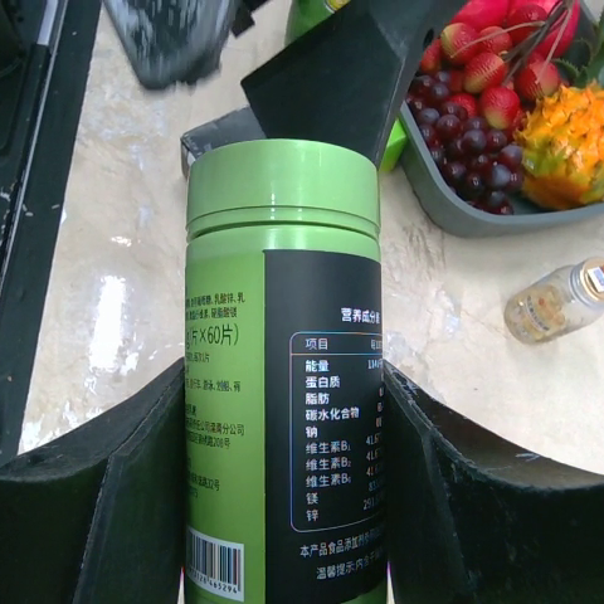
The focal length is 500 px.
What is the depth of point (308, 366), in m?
0.100
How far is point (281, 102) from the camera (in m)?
0.168
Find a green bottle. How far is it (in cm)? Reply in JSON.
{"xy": [281, 316], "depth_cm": 10.1}
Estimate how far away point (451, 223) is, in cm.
44.2
